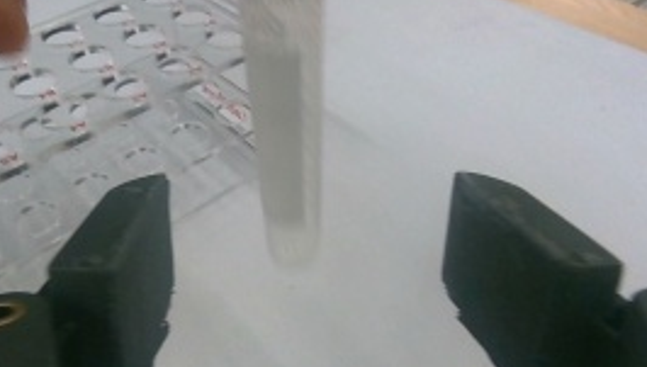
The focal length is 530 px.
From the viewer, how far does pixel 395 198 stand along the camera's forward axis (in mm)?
252

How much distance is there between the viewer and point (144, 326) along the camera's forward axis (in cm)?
8.1

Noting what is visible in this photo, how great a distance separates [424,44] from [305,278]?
0.20 m

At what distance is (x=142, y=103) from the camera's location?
18.5cm

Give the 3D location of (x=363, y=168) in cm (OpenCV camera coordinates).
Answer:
(1.9, -0.7, 26.4)

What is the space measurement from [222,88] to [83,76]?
53mm

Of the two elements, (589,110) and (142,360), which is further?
(589,110)

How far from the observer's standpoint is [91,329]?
70 millimetres

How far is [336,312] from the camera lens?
0.676 feet

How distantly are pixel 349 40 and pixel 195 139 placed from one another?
0.16 metres

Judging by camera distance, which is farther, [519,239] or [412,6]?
[412,6]

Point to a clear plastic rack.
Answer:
(35, 110)

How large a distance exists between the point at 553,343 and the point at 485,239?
19mm

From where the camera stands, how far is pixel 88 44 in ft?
0.69

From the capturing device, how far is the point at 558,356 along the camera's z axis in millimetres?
77

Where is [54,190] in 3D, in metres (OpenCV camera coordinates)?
(-0.101, 0.003, 0.191)

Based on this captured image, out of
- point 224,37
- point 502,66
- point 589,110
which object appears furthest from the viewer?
point 502,66

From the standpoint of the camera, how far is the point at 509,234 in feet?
0.27
